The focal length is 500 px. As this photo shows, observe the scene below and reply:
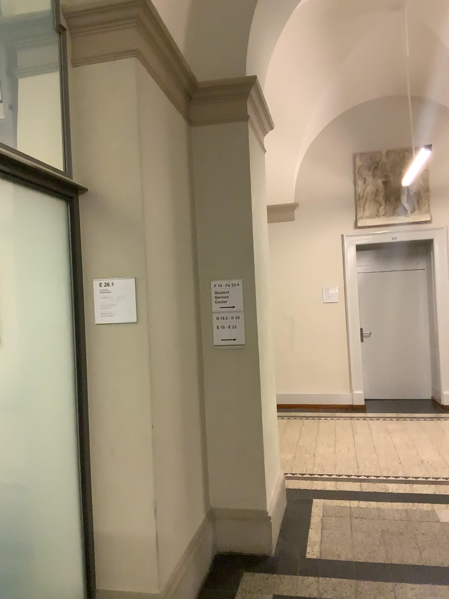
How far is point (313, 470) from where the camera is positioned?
4547 millimetres

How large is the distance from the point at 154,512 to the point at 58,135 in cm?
185

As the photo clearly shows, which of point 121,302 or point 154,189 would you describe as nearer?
point 121,302

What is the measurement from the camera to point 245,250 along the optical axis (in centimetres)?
323

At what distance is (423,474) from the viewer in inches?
173

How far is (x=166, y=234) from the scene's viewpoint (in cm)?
264

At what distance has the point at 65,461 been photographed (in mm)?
2252

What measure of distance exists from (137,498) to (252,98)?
2.58 metres

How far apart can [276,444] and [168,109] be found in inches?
86.1

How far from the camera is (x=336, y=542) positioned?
127 inches

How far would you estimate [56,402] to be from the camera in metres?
2.17

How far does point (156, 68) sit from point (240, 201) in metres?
0.96

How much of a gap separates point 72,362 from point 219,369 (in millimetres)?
1136

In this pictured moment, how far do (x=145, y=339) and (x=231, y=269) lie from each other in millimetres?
1029

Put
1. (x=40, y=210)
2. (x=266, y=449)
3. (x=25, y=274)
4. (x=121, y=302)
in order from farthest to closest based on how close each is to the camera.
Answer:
(x=266, y=449)
(x=121, y=302)
(x=40, y=210)
(x=25, y=274)

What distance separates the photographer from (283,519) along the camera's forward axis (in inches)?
141

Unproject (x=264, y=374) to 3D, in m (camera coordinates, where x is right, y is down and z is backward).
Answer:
(0.27, 0.54, -3.30)

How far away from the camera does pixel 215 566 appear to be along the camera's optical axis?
302 cm

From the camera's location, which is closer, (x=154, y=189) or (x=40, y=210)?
(x=40, y=210)

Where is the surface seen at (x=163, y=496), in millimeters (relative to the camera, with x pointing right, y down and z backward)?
(-291, 988, -2424)

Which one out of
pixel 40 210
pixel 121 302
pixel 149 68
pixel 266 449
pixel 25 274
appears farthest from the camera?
pixel 266 449

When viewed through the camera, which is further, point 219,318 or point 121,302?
point 219,318

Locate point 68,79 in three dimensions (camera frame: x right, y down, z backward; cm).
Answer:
(-75, -103, -240)
